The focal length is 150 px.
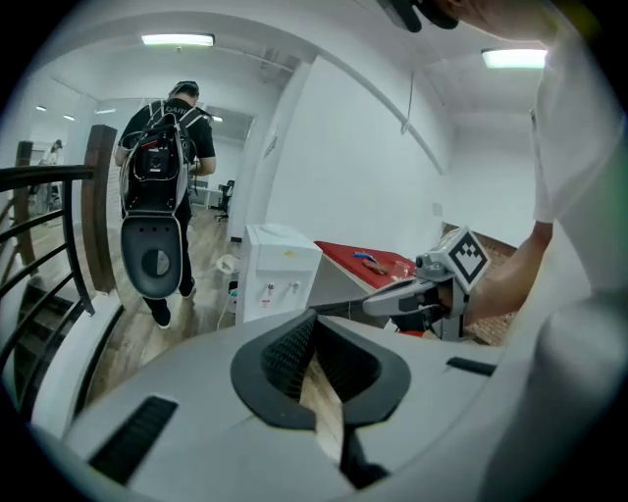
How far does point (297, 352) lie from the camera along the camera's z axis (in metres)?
0.084

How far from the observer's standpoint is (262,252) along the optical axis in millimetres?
495

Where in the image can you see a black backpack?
[161, 188]

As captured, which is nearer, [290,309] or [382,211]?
[290,309]

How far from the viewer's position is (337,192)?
107.7 centimetres

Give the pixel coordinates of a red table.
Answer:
(368, 261)

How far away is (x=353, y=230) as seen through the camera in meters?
1.290

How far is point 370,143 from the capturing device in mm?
1045

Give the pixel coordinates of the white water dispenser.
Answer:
(278, 270)

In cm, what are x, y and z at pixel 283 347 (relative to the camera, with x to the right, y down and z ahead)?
(-1.8, 5.4, 7.1)

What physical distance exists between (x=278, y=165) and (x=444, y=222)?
2.635m

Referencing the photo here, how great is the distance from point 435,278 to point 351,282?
1.445 metres

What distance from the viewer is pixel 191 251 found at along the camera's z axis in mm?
1793

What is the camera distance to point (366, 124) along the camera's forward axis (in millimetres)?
959

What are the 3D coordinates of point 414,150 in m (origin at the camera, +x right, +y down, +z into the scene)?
(1.114, -1.118, 1.312)

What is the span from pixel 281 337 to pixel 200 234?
321.9cm

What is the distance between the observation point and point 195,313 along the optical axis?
3.145 feet

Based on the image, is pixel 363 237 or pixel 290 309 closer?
pixel 290 309

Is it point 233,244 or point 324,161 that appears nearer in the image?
point 324,161

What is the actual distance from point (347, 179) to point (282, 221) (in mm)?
600
